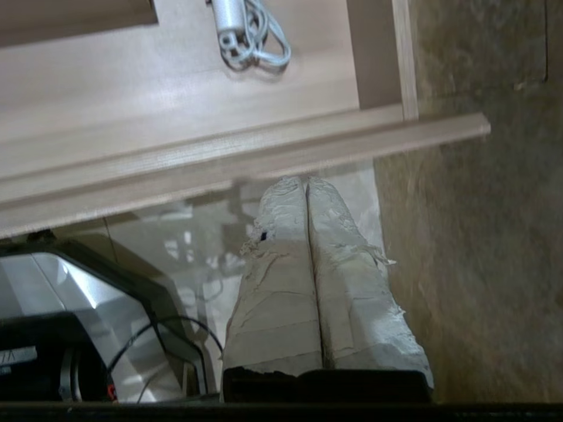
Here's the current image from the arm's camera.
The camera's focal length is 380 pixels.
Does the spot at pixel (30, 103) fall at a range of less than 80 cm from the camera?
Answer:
Yep
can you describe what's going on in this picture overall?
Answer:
two gripper fingers wrapped in worn, pale tape point towards a light wooden piece of furniture with a coiled pale cable lying on it. there's a grey and black machine with dark wires at the lower left, and a mottled brown surface runs down the right side.
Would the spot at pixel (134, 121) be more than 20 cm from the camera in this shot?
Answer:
Yep
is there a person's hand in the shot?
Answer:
no, no hand in view
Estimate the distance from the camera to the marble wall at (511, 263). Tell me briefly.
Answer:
Somewhere near 48.8 cm.
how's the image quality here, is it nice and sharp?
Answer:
not really, it's a bit soft and grainy with dim, uneven lighting.
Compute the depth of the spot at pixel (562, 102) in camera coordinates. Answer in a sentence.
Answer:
It's about 37.0 cm away.
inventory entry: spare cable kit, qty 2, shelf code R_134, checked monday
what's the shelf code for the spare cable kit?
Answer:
R_134
